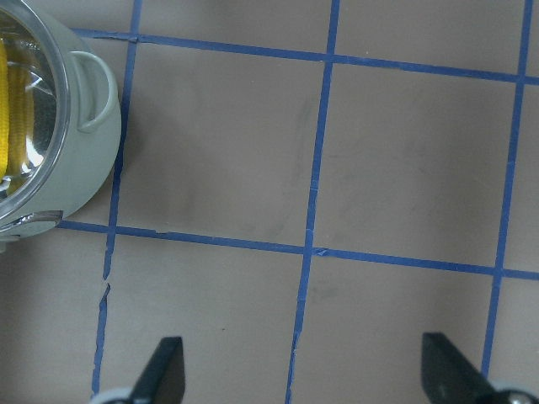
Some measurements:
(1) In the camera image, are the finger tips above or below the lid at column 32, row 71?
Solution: Below.
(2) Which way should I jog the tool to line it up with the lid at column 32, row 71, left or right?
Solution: Left.
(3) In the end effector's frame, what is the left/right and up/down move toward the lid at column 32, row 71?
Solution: 28.4 cm to the left, 17.6 cm up.
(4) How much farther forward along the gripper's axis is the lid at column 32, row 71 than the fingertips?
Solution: About 29.5 cm.
